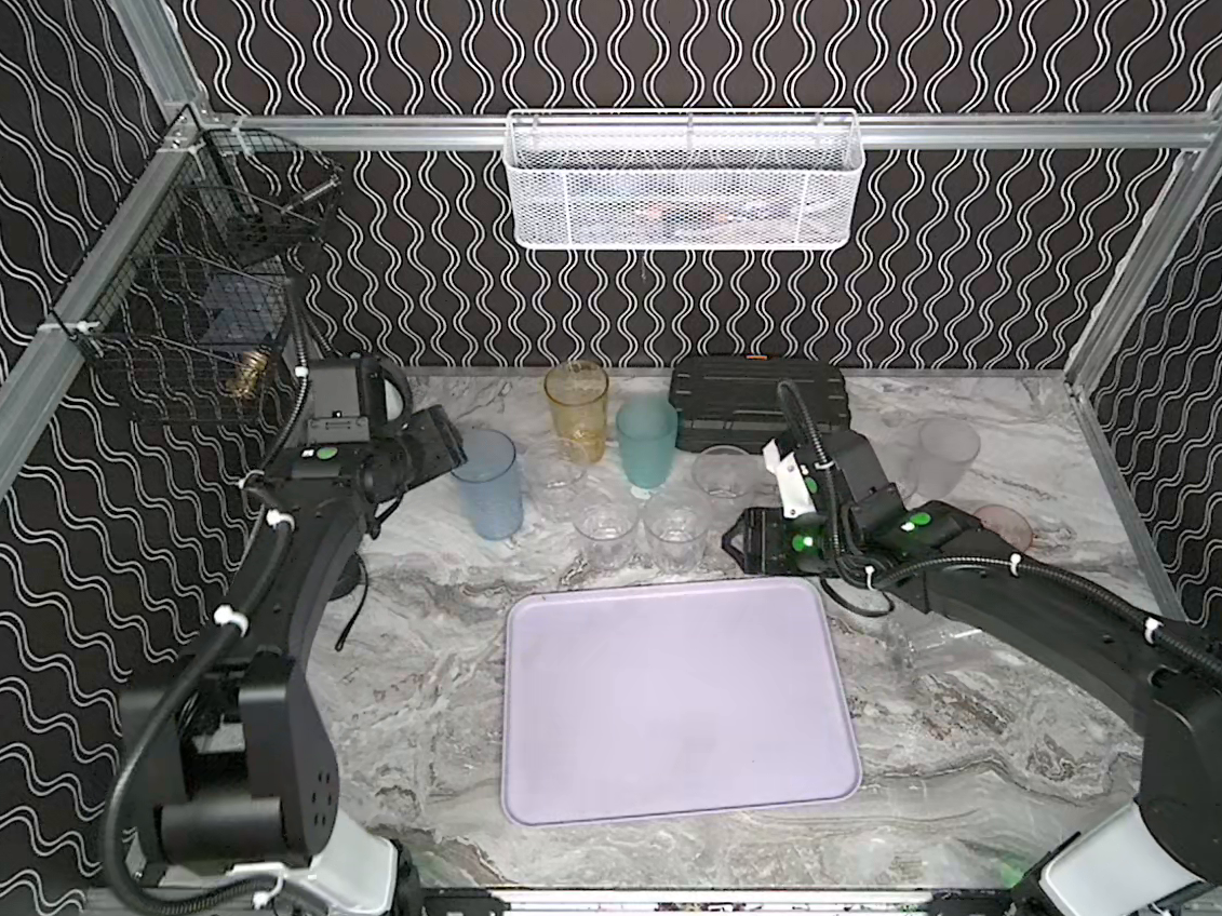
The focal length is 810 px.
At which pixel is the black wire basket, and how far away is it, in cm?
(189, 301), 95.2 cm
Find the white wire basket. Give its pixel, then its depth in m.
(657, 180), 0.615 m
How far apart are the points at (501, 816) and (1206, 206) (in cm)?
108.9
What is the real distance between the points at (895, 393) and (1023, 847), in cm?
62.3
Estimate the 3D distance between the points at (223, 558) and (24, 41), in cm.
59.4
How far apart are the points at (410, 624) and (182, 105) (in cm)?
64.1
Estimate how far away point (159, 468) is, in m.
0.898
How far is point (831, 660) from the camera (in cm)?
92.9
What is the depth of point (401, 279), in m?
1.147
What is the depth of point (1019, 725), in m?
0.894
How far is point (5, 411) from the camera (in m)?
0.654
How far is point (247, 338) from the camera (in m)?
0.861
